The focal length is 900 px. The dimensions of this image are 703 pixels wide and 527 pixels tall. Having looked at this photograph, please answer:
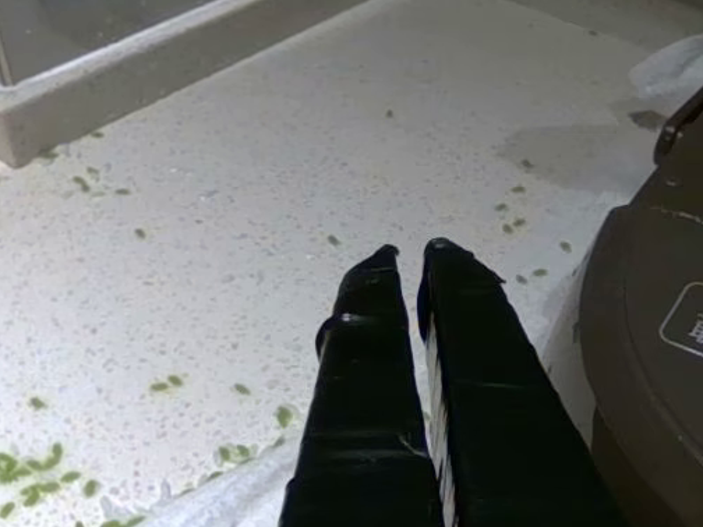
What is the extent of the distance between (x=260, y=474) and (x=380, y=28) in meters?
0.434

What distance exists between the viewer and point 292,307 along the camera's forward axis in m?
0.462

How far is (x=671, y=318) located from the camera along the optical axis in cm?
17.7

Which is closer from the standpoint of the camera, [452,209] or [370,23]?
[452,209]

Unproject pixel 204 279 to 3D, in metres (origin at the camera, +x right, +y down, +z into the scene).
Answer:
(-0.078, 0.009, 0.480)

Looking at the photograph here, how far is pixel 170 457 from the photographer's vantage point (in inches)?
15.31

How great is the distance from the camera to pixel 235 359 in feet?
1.423

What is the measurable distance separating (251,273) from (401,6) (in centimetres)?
34.4

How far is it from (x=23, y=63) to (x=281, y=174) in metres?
0.167

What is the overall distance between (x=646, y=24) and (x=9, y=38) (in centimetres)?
44.8

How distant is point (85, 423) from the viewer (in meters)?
0.403

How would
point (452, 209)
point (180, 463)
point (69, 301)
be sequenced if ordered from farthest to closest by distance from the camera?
point (452, 209) → point (69, 301) → point (180, 463)

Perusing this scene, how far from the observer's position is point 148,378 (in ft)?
1.391

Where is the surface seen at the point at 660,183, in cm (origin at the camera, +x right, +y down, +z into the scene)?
(9.4, -2.4, 27.5)

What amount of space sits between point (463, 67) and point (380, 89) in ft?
0.230

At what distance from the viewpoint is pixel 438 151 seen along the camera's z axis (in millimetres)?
576

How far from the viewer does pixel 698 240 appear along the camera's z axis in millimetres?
192

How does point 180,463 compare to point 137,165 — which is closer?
point 180,463

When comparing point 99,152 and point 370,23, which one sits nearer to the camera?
point 99,152

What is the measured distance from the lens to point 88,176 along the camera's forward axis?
55.1cm

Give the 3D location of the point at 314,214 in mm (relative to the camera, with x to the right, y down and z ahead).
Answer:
(-21, -28, 524)

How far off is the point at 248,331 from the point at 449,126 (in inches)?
8.92

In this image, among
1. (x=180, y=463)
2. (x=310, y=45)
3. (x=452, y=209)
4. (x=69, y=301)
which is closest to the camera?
(x=180, y=463)
